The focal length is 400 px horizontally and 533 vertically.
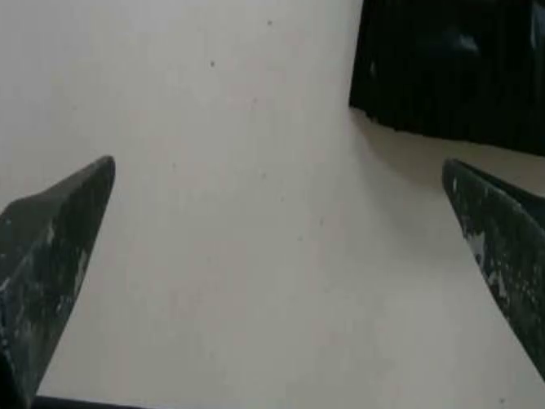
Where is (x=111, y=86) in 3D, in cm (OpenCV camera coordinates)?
(-19.6, -10.8, 46.5)

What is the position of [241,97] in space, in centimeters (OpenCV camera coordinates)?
(-3.7, -9.7, 47.3)

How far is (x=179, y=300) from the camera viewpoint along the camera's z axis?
0.551 meters

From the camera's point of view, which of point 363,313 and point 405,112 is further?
point 363,313

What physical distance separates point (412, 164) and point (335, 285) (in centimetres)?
15.5

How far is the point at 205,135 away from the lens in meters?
0.485

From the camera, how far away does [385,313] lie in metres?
0.563

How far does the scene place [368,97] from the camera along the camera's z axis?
1.517 feet

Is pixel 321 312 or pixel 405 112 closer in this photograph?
pixel 405 112

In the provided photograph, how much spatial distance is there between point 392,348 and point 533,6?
1.179 feet

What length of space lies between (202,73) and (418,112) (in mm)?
247

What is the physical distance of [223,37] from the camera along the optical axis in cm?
45.2

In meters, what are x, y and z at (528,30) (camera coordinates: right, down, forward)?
(0.253, -0.129, 0.400)

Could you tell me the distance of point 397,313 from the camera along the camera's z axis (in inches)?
22.15

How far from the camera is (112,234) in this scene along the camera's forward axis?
52.0cm

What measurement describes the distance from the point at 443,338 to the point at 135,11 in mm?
517

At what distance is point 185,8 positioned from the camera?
44.2 cm

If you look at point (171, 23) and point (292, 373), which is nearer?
point (171, 23)

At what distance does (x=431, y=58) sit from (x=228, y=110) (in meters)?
0.229

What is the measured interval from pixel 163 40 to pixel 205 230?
18.8 cm

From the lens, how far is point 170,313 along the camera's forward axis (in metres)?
0.557
